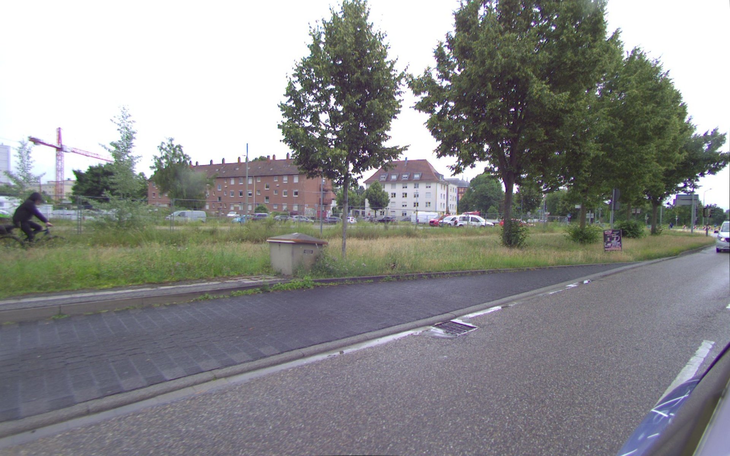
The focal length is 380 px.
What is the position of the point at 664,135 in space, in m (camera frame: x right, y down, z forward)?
(18.43, -5.16, 22.87)

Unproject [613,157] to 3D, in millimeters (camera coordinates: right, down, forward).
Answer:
(13825, -3473, 20610)

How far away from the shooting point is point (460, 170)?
19454 millimetres

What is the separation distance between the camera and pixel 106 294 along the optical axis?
19.7 feet

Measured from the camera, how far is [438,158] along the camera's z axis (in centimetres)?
1614

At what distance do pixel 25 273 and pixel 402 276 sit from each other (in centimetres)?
737

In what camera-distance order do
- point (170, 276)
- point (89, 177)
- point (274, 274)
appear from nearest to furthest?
point (170, 276) → point (274, 274) → point (89, 177)

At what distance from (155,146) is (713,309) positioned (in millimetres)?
67688

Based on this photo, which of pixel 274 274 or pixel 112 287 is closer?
pixel 112 287

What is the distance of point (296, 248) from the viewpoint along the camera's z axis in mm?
8369

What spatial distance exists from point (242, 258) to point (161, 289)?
9.37ft

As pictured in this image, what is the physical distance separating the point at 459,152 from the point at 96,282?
12.8 metres

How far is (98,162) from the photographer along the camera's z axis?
16.6 meters

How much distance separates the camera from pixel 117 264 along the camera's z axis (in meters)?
8.01

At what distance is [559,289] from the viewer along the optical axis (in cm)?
859

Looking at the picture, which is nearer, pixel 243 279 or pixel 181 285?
pixel 181 285

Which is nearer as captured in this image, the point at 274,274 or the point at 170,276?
the point at 170,276

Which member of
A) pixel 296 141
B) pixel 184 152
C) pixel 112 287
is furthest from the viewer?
pixel 184 152

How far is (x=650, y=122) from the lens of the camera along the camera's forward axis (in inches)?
771

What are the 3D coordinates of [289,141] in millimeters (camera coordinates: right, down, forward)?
(-1882, -2114, 10044)

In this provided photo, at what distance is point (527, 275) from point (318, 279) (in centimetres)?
584

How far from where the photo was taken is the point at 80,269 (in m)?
7.52

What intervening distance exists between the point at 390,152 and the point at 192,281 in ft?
21.0
